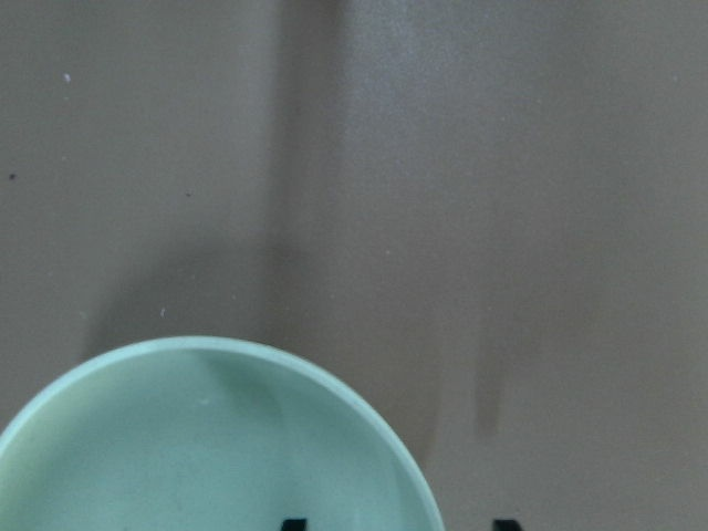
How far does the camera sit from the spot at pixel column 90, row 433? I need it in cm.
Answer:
17.1 cm
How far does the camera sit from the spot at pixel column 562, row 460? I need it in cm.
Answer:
18.7 cm
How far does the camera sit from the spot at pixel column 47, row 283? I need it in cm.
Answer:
19.7 cm
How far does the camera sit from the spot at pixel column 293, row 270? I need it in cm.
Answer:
19.2 cm
